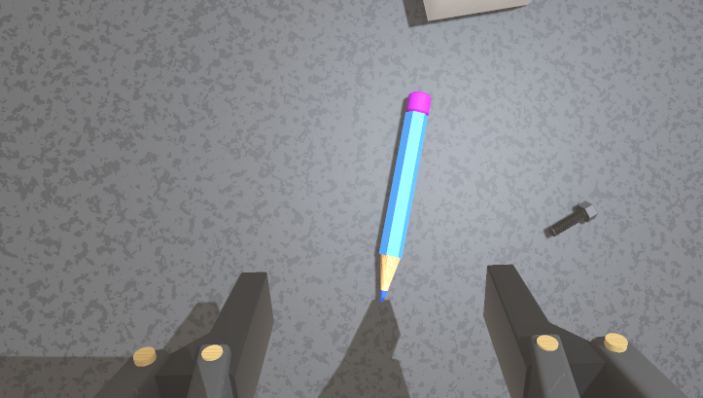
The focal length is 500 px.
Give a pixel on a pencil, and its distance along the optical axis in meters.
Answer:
[403, 187], 0.214 meters

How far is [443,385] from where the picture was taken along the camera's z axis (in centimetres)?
21.8

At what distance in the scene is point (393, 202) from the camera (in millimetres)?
214

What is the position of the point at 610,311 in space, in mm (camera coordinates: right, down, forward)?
(119, 52, 226)

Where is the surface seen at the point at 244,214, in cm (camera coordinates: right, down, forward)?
(-4.6, 0.7, 21.7)

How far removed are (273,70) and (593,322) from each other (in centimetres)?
18.3

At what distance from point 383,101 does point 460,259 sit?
7.8 centimetres

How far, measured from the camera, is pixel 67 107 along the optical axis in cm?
21.5

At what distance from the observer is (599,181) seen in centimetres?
23.1

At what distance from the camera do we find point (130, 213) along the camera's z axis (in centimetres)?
21.3

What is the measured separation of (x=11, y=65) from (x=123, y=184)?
0.221 feet

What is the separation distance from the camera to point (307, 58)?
22.5 cm

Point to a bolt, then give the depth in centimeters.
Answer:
[575,218], 22.3 centimeters

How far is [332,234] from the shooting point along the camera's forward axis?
21.9 cm

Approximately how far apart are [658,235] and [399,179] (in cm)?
12.8

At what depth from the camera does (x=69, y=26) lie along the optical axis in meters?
0.218
